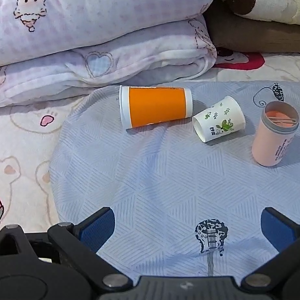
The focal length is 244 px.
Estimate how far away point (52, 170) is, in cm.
42.7
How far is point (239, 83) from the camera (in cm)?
54.5
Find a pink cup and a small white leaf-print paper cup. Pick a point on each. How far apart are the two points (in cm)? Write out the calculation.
Pink cup: pixel (275, 136), depth ~ 34.6 cm
Small white leaf-print paper cup: pixel (218, 123), depth ~ 42.0 cm
Difference across the image ~ 8.0 cm
Depth difference = 42.0 - 34.6 = 7.4 cm
Total distance = sqrt(difference across the image**2 + depth difference**2) = sqrt(8.0**2 + 7.4**2) = 10.9 cm
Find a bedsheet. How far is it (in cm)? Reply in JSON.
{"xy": [3, 180], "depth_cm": 42.3}
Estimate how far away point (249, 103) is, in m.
0.52
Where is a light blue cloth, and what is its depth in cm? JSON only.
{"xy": [182, 187], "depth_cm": 40.5}
